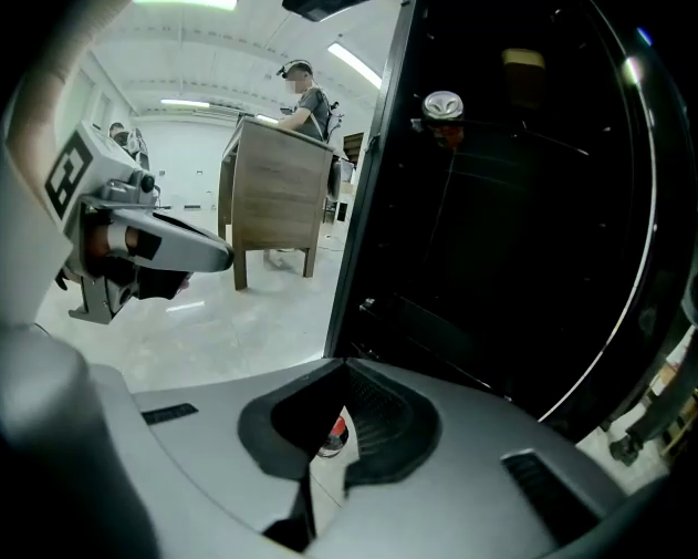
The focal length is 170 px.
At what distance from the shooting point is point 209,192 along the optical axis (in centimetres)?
372.8

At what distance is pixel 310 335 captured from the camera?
56.2cm

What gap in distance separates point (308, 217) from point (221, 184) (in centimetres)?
89.9

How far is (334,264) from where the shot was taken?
1342 millimetres

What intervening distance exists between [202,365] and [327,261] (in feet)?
3.63

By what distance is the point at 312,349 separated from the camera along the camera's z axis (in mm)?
510

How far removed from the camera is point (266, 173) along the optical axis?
58.5 centimetres

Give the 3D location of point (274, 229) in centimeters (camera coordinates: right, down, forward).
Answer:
(-34.6, -23.2, 72.6)

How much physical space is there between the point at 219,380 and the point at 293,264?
3.016 feet

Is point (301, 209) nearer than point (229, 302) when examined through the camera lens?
No

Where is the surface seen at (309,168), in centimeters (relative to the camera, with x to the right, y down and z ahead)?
(-19.2, -53.3, 70.6)

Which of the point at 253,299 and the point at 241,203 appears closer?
the point at 241,203

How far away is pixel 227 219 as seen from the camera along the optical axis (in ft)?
3.67

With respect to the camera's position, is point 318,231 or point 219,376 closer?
point 219,376

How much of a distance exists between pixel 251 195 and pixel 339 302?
61.4cm

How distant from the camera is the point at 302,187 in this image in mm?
728

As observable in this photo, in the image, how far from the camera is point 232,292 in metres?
0.68

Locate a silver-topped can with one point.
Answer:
(444, 104)
